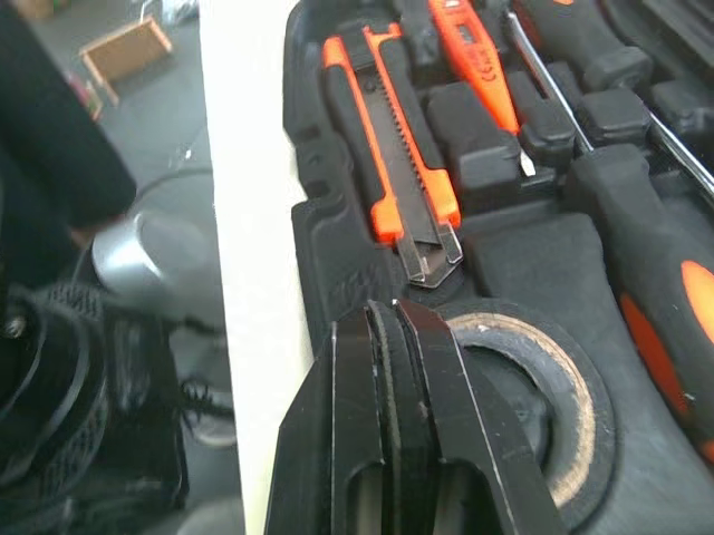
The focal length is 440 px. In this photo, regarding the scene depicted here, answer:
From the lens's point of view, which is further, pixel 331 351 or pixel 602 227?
pixel 602 227

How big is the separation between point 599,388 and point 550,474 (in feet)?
0.08

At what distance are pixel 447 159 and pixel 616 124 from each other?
58 millimetres

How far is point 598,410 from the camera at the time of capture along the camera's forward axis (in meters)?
0.10

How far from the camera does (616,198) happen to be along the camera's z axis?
128 millimetres

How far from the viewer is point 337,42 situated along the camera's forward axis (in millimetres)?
200

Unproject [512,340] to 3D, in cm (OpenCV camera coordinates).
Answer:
(4.0, 1.8, 11.2)

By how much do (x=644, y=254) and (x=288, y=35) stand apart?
0.17m

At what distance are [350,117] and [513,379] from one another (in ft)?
0.38

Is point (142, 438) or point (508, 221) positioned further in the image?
point (142, 438)

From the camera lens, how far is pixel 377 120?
17.1 centimetres

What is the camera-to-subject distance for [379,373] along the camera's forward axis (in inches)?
2.67

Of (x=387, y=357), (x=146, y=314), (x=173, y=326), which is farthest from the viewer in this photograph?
(x=173, y=326)

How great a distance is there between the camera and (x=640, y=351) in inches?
4.51

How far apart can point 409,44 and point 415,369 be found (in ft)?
0.56

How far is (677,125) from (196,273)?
326 mm

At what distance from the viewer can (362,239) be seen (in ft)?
0.45

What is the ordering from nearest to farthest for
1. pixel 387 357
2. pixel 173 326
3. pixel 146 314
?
pixel 387 357
pixel 146 314
pixel 173 326

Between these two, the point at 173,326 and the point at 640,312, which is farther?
the point at 173,326

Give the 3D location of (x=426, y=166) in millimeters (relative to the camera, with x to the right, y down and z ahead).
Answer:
(24, -36, 150)

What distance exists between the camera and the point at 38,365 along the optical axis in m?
0.20

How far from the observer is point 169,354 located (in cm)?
28.2

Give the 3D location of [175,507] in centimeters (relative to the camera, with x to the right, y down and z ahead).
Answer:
(-9.9, 13.1, 23.7)
